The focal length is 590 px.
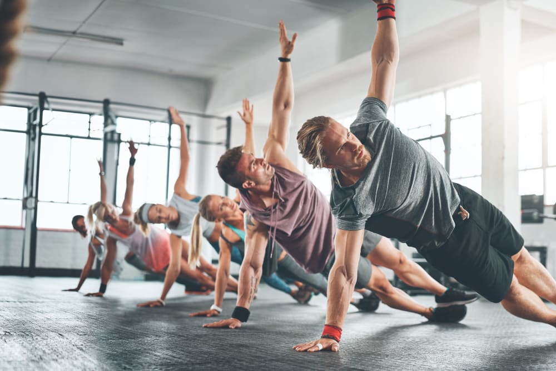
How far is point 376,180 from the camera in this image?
6.51 ft

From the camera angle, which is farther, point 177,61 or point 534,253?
point 177,61

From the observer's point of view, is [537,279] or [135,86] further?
[135,86]

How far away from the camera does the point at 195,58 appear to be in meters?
9.48

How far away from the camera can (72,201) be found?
9.73 meters

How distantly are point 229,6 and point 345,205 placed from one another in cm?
576

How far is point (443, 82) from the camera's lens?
7.76 metres

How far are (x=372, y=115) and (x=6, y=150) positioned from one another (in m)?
8.84

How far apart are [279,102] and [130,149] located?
226 centimetres

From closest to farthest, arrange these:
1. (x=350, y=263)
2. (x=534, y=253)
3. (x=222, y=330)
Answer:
1. (x=350, y=263)
2. (x=222, y=330)
3. (x=534, y=253)

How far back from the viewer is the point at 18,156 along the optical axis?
9.62 meters

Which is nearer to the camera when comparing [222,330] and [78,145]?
[222,330]

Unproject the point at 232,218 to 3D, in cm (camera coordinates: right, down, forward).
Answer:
(-29, 21, 374)

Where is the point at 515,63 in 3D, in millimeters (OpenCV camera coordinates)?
(2243, -1154, 5586)

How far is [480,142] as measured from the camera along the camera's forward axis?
299 inches

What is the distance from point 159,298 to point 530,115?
5.31 m

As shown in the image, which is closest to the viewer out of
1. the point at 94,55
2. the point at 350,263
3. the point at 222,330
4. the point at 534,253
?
the point at 350,263

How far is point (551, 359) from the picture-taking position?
2.00 metres

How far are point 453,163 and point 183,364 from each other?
683 centimetres

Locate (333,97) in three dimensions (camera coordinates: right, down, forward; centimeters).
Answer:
(92, -146, 980)

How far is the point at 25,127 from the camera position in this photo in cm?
971

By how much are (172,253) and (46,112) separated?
21.8ft

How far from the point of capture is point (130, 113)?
10.3 metres
